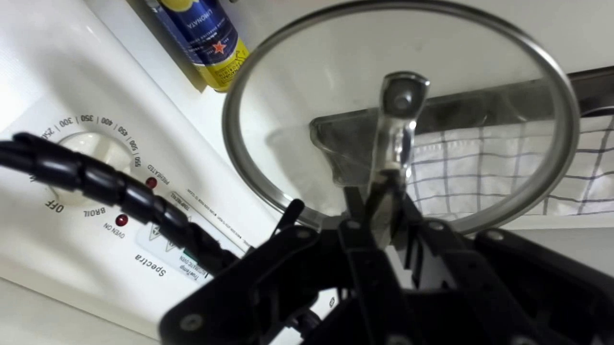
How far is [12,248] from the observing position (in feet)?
0.764

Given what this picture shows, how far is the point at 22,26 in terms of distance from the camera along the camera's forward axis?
0.727ft

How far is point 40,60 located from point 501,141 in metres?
0.407

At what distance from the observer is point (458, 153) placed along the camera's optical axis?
0.401 meters

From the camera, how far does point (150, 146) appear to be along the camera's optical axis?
29.1cm

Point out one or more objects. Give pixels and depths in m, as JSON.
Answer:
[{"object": "towel", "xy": [592, 165], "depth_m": 0.368}]

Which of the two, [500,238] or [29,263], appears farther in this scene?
[29,263]

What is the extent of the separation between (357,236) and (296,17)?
29.3 centimetres

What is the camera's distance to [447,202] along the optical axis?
0.464 m

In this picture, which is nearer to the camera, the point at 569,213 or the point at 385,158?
the point at 385,158

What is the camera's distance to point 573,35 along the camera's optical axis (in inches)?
12.50

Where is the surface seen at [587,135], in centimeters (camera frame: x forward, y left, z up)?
(34.7, -27.3, 3.8)

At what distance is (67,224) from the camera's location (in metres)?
0.254

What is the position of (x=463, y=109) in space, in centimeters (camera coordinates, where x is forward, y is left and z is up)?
(38.5, -16.8, 7.1)

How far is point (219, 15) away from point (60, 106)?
152mm

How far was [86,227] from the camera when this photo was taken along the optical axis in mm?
263

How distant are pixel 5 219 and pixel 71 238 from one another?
4.1cm

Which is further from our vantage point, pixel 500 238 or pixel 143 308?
pixel 143 308
